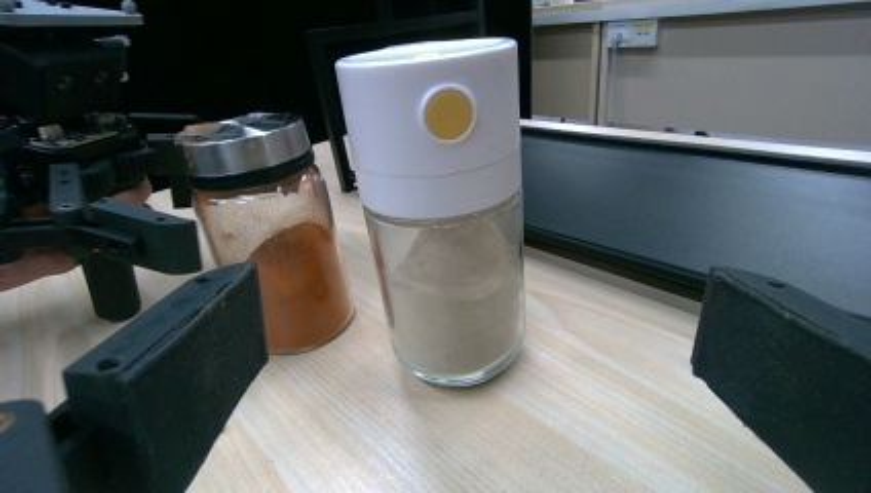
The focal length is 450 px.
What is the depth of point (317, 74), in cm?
37.4
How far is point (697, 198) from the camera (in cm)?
33.5
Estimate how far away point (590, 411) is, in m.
0.18
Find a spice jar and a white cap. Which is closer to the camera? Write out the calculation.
Spice jar: at (261, 200), depth ≈ 19.5 cm
White cap: at (430, 99), depth ≈ 13.4 cm
Depths: 13.4 < 19.5
Closer to the camera: white cap
